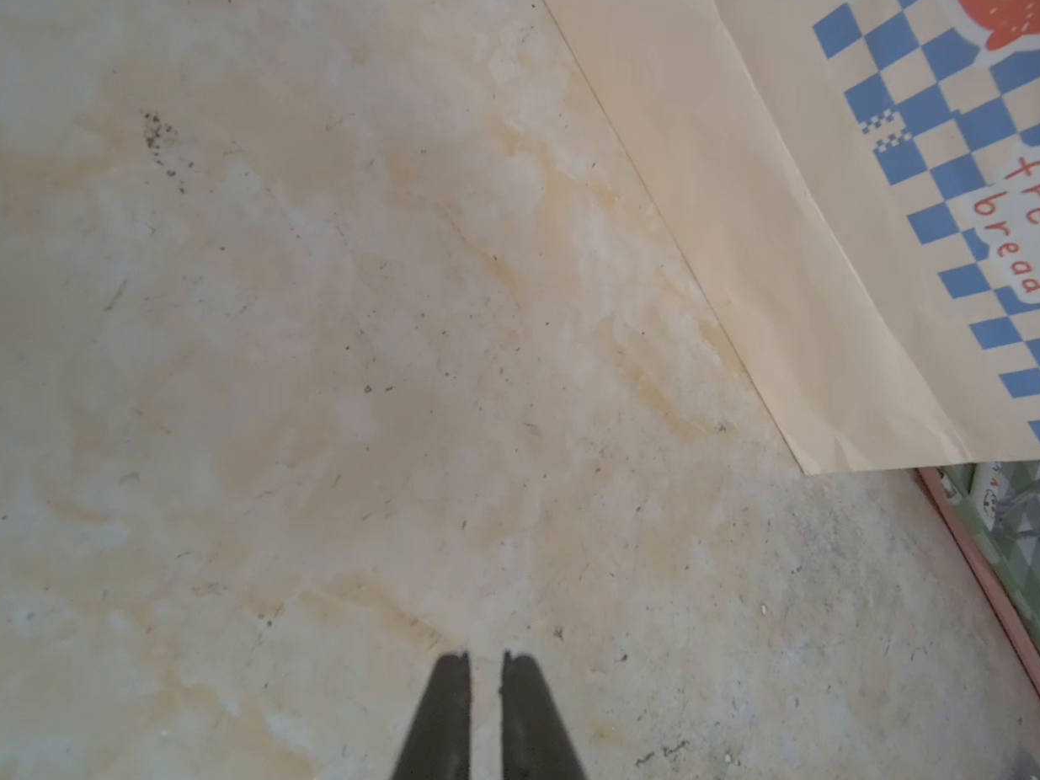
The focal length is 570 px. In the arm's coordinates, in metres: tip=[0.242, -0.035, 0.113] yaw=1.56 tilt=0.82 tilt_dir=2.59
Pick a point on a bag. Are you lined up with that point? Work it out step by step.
Bag: pixel (914, 32)
Spot straight below the gripper: (321, 584)
Gap right in the image ≈ 0.139 m
Gap up in the image ≈ 0.153 m
Image right, in the arm's axes = (cos(yaw), sin(yaw)) = (cos(1.56), sin(1.56)) = (0.011, 1.000)
Image up, in the arm's axes = (-sin(yaw), cos(yaw)) = (-1.000, 0.011)
Move = gap right * image right + gap up * image up = 0.139 * (0.011, 1.000) + 0.153 * (-1.000, 0.011) = (-0.151, 0.141) m
Target = tip + move = (0.242, -0.035) + (-0.151, 0.141) = (0.091, 0.106) m
Distance to move = sqrt((-0.151)^2 + 0.141^2) = 0.207 m
Lined up (within 0.02 m)? 0.207 >= 0.02, so no
